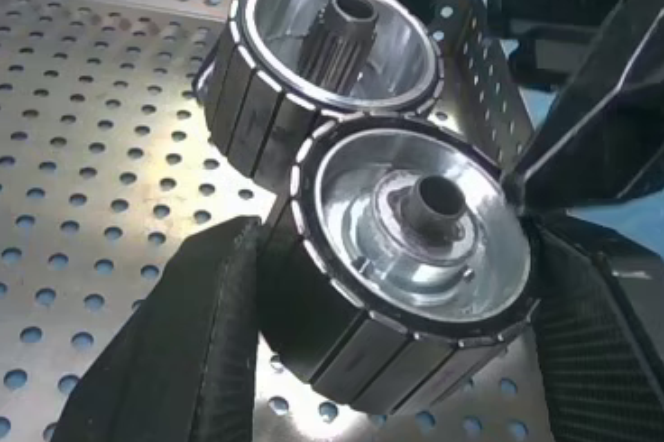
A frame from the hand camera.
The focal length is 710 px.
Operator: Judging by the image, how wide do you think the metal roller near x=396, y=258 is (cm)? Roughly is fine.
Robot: 4 cm
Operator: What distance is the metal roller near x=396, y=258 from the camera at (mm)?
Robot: 91 mm
